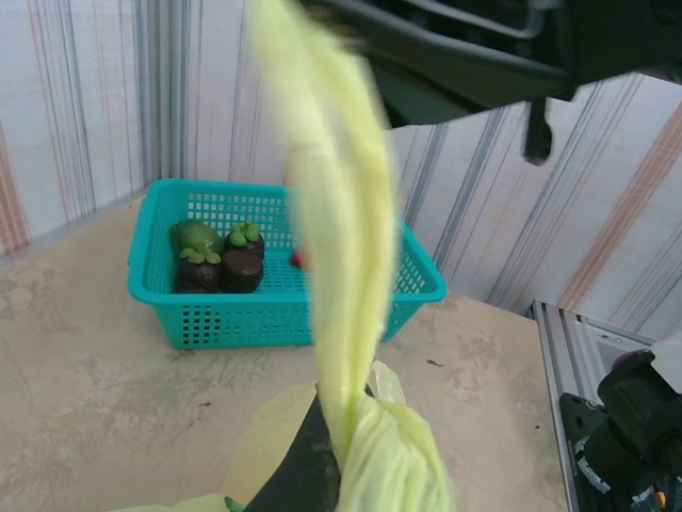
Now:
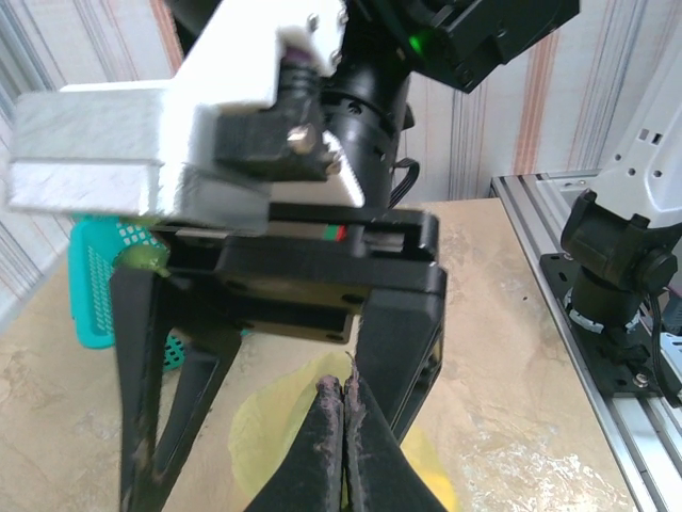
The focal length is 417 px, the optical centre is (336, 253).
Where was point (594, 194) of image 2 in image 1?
[652, 356]
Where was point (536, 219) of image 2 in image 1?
[567, 356]
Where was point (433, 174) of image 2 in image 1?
[482, 274]
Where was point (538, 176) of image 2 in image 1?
[578, 317]
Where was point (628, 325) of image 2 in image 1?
[634, 498]
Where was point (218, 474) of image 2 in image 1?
[196, 470]
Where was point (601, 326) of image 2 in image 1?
[607, 488]
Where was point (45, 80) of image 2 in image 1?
[183, 50]
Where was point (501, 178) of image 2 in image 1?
[543, 304]
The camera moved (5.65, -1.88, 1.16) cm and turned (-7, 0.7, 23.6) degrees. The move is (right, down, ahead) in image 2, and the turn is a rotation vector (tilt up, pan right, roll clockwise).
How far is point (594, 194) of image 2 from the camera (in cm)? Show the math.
Match in image 1: (652, 356)
Lens distortion: small
Without the rotation = (652, 356) rotated by (7, -0.7, -23.6) degrees = (647, 173)
Shift in x = 647 - 594 = 53 px
Pixels from centre = 647 - 336 = 311 px
Depth = (focal length * move right - pixels from centre * move ahead) / shift = (417 * 5.65 - 311 * 1.16) / 53 = (2356.05 - 360.76) / 53 = 1995.29 / 53 = 37.6 cm
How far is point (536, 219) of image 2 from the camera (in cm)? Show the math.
Match in image 1: (567, 356)
Lens distortion: small
Without the rotation = (567, 356) rotated by (7, -0.7, -23.6) degrees = (570, 207)
Shift in x = 570 - 536 = 34 px
Pixels from centre = 570 - 336 = 234 px
Depth = (focal length * move right - pixels from centre * move ahead) / shift = (417 * 5.65 - 234 * 1.16) / 34 = (2356.05 - 271.44) / 34 = 2084.61 / 34 = 61.3 cm
